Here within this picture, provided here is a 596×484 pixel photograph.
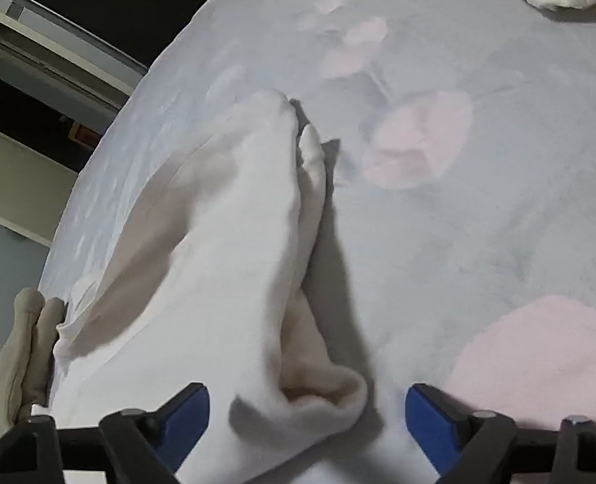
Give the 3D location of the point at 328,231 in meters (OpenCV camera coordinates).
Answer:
(0.016, -0.005, 0.220)

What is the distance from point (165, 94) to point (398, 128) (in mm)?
728

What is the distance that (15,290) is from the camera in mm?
1854

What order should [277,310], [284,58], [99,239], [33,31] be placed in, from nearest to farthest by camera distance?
1. [277,310]
2. [284,58]
3. [99,239]
4. [33,31]

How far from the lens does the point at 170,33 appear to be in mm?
2109

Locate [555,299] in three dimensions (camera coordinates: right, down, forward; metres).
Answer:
(0.082, 0.016, 0.118)

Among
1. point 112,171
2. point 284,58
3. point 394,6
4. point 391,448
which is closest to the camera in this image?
point 391,448

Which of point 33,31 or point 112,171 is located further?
point 33,31

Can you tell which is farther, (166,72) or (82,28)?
(82,28)

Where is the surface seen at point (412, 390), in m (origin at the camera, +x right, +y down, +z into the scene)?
(0.036, 0.046, 0.125)

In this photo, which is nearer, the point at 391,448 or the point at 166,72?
the point at 391,448

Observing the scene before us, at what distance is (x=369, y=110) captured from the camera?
9.76 inches

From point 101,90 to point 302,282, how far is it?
3795mm

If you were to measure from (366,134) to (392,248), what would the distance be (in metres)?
0.08

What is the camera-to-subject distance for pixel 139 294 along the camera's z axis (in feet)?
1.11

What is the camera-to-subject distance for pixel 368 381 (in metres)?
0.16

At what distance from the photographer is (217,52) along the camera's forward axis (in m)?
0.65

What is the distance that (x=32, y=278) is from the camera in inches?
77.56

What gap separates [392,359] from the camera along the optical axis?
15.4cm

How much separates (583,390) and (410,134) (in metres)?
0.15

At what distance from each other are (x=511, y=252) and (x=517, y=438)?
0.252 feet

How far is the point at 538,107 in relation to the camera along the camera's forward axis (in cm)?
15.6

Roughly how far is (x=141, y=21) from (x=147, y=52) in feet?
0.64
